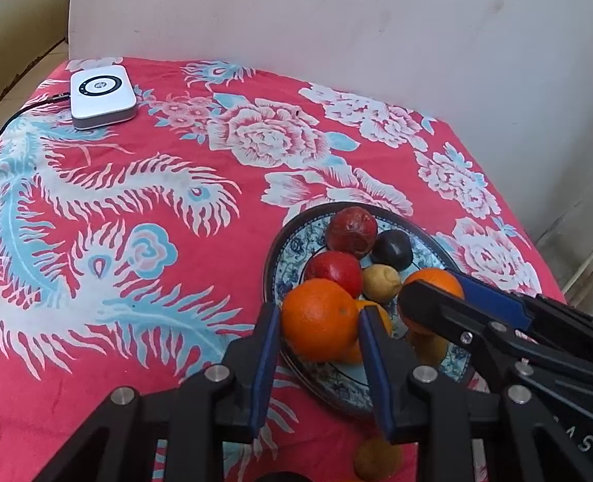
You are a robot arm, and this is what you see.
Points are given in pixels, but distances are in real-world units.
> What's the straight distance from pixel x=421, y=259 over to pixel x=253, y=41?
The real-world distance between pixel x=421, y=259 and pixel x=253, y=41 is approximately 29.4 centimeters.
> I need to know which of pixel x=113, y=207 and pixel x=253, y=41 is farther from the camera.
From the camera's viewpoint, the farther of pixel x=113, y=207 and pixel x=253, y=41 is pixel x=253, y=41.
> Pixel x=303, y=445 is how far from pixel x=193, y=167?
A straight line from pixel x=193, y=167 to pixel x=303, y=445 would be 18.8 centimeters long.
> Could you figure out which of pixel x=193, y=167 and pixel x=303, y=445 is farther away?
Of the pair pixel x=193, y=167 and pixel x=303, y=445, the one farther out is pixel x=193, y=167.
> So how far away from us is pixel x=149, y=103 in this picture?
In camera coordinates, pixel x=149, y=103 has a depth of 24.7 centimeters.
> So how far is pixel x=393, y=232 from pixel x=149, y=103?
The Euclidean distance from pixel x=393, y=232 to pixel x=149, y=103 measures 23.5 centimeters.
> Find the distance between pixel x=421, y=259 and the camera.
The depth at pixel x=421, y=259 is 21.9 centimeters.
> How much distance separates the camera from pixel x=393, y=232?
Measured from the camera, pixel x=393, y=232 is 19.8 centimeters away.
